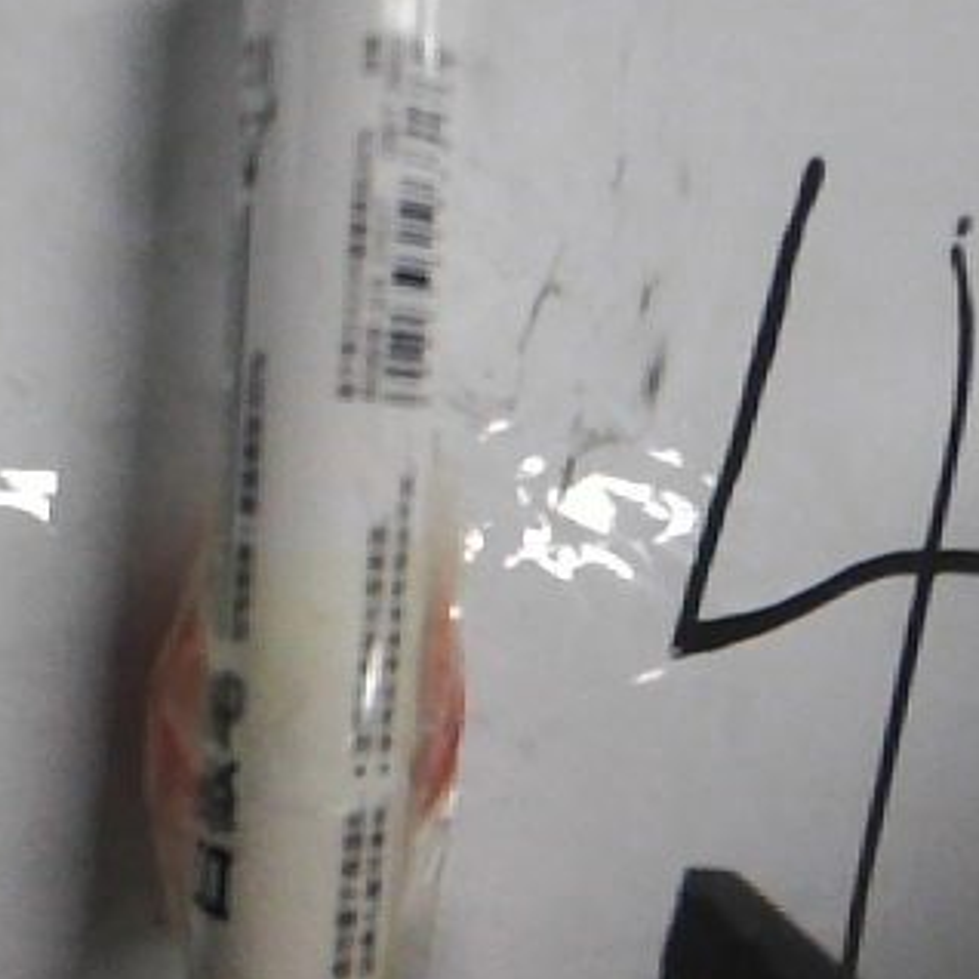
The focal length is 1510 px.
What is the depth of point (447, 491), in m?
0.14
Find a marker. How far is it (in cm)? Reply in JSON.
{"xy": [334, 521], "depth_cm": 10.9}
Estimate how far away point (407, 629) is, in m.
0.11
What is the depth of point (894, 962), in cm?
18.4
